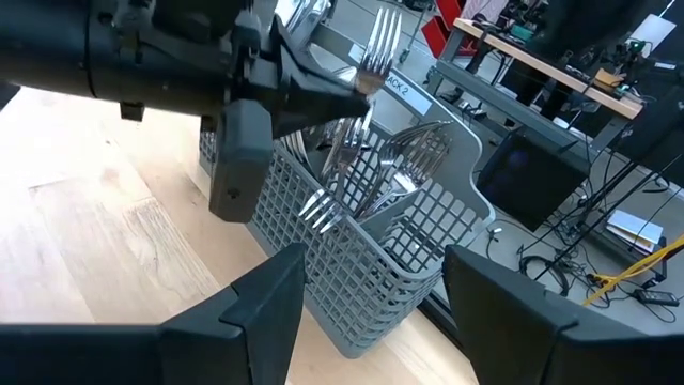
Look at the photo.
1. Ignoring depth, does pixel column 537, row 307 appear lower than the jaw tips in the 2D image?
yes
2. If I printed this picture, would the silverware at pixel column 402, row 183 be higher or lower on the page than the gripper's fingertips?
higher
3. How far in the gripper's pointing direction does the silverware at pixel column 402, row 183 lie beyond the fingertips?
7.5 inches
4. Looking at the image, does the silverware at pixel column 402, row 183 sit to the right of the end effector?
yes
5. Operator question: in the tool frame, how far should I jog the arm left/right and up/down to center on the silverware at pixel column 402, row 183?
right by 1.6 inches and down by 1.6 inches
